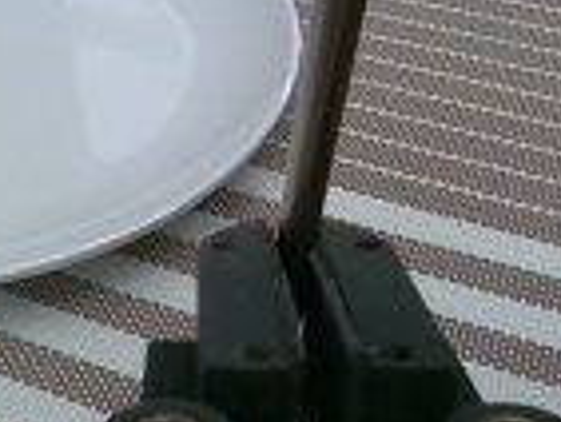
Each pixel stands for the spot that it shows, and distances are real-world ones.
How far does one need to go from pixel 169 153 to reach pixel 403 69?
0.09 m

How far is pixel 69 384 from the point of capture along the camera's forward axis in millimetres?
197

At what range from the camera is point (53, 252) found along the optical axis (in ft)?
0.66

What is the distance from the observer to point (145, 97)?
26.5 centimetres

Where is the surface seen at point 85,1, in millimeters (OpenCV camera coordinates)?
(-68, -72, 297)

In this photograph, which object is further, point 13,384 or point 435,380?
point 13,384

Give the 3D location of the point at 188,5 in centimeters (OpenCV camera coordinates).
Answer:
(-3.1, -6.9, 29.4)

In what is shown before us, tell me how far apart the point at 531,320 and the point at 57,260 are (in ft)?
0.38

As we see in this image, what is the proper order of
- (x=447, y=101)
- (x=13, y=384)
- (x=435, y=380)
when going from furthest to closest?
(x=447, y=101) > (x=13, y=384) > (x=435, y=380)

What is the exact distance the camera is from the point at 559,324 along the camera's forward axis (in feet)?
0.70

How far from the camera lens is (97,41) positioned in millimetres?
284

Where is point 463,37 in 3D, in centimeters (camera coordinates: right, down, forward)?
(6.0, -5.7, 29.5)

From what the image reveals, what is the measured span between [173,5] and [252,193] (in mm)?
88

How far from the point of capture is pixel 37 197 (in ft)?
0.76

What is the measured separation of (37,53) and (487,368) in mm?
171

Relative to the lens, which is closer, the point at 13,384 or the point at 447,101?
the point at 13,384

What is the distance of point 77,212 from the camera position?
222mm

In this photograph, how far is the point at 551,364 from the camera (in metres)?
0.21

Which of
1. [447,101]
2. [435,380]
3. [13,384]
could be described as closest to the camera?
[435,380]

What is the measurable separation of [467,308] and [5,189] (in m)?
0.13

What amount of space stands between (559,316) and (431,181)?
53 mm

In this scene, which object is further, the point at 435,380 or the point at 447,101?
the point at 447,101

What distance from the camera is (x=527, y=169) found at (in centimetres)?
25.2
